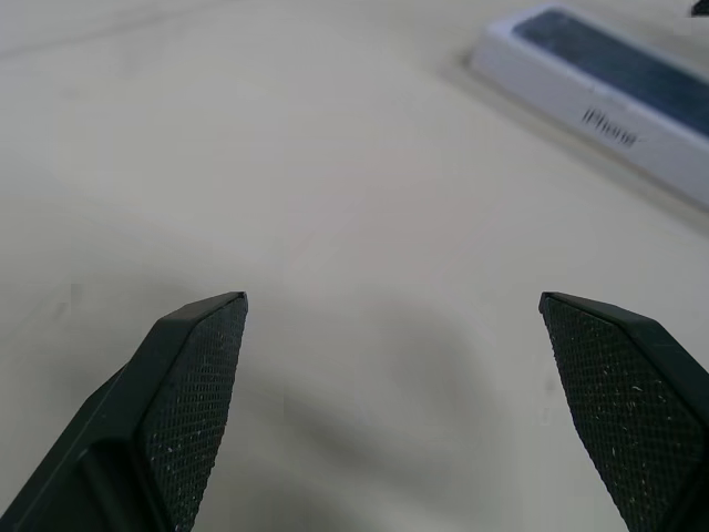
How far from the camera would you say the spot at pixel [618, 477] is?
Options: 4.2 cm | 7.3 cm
7.3 cm
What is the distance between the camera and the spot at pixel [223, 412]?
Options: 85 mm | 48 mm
85 mm
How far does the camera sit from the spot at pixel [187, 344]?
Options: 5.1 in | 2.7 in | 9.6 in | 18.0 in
2.7 in
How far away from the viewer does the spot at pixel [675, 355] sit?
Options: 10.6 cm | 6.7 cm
6.7 cm
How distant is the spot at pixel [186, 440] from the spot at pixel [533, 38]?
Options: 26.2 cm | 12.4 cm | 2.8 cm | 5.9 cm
26.2 cm
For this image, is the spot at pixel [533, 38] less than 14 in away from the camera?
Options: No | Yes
Yes
